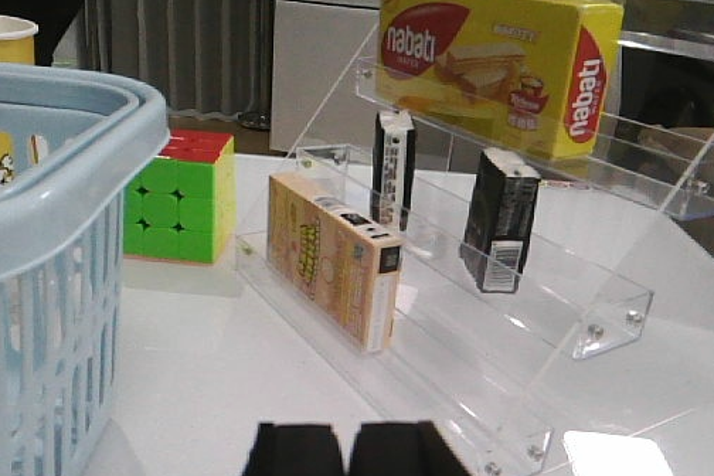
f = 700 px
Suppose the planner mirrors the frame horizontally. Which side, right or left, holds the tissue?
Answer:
left
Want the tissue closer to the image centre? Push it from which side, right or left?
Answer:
right
